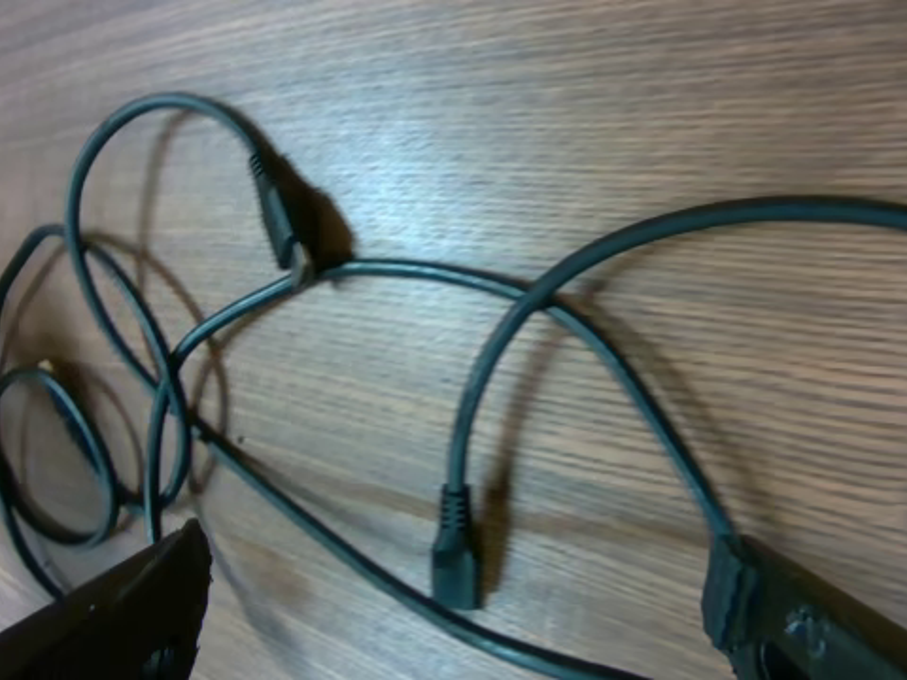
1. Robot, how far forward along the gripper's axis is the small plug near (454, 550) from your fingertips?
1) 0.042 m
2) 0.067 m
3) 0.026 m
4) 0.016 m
2) 0.067 m
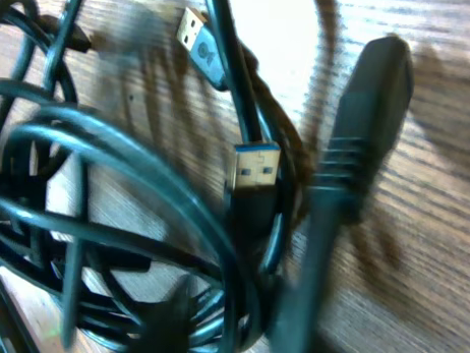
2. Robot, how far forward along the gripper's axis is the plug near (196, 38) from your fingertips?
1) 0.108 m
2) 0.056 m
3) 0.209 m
2) 0.056 m
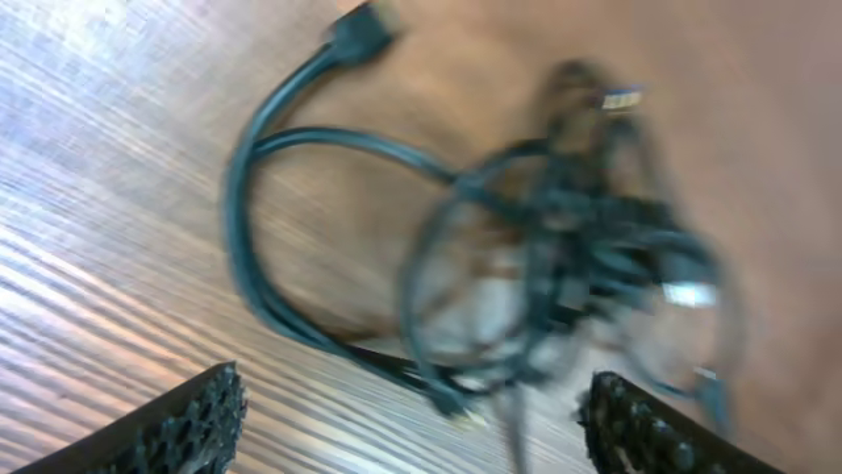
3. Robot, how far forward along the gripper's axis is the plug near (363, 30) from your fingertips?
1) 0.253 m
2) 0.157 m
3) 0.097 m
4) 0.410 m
3) 0.097 m
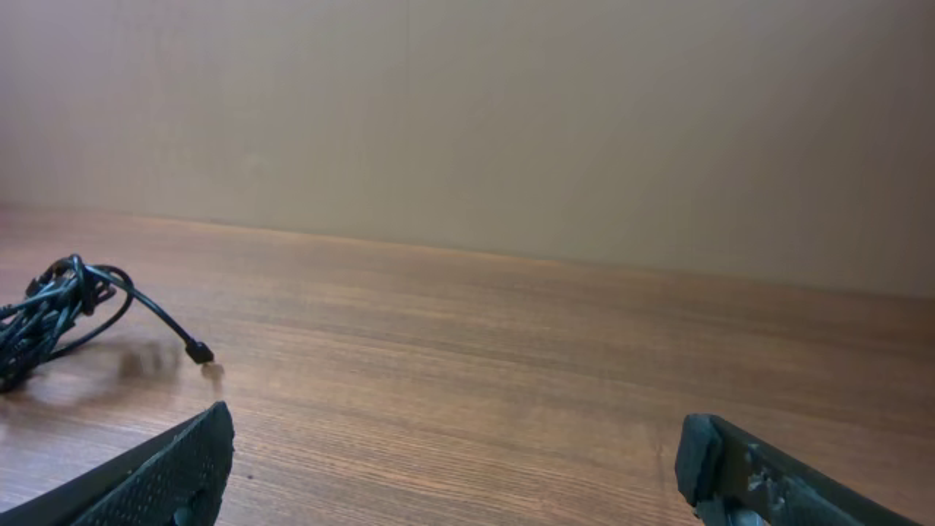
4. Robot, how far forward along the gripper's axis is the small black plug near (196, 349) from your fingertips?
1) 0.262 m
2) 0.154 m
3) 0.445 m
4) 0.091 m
1) 0.262 m
